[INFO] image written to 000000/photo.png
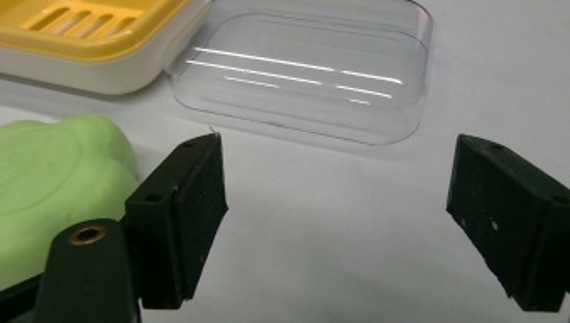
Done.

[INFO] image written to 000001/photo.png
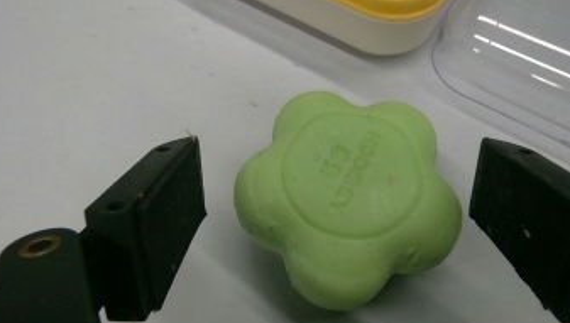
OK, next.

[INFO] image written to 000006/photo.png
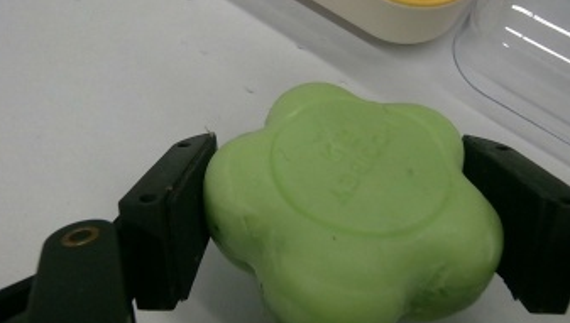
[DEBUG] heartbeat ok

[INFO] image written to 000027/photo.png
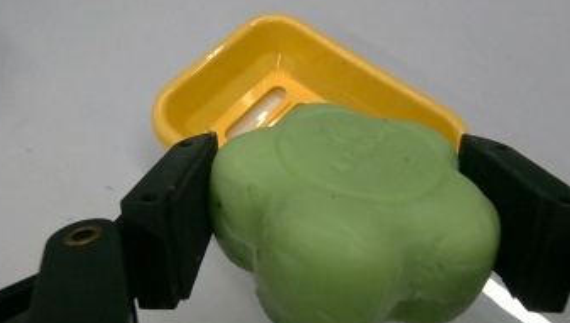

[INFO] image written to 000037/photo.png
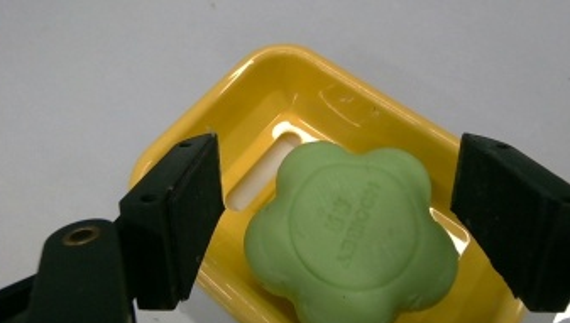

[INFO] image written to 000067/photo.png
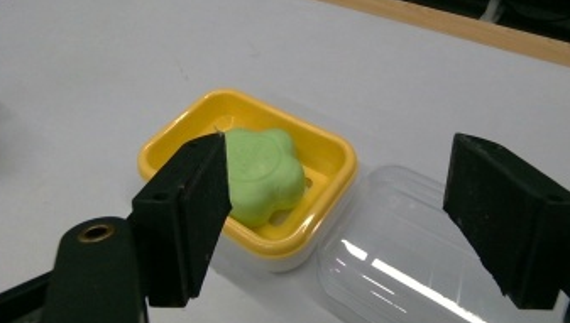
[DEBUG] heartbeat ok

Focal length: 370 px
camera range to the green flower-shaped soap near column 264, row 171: 21.6 centimetres
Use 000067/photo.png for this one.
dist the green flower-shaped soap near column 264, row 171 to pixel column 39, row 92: 27.3 centimetres
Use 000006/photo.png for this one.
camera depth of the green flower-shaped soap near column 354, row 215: 6.6 centimetres
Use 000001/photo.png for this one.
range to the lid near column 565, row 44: 15.7 centimetres
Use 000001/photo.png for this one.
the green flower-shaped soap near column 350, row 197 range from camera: 9.6 centimetres
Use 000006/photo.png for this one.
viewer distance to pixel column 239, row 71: 14.0 centimetres
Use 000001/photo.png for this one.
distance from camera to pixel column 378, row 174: 9.8 centimetres
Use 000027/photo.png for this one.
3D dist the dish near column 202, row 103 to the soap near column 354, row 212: 13.9 centimetres
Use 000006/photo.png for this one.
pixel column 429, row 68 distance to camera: 13.7 centimetres
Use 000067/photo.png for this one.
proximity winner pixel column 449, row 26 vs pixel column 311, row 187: pixel column 311, row 187
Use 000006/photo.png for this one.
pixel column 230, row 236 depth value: 7.3 centimetres
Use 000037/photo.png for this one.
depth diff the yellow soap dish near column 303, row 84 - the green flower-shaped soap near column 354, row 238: 5.2 centimetres
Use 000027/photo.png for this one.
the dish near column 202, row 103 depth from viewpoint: 18.7 centimetres
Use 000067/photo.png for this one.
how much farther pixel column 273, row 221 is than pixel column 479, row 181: 14.5 centimetres
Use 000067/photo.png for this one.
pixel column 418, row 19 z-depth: 40.7 centimetres
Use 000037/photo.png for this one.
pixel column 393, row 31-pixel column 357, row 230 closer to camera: pixel column 357, row 230
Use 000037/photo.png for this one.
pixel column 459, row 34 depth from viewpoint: 19.2 centimetres
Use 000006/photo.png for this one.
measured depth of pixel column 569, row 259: 6.6 centimetres
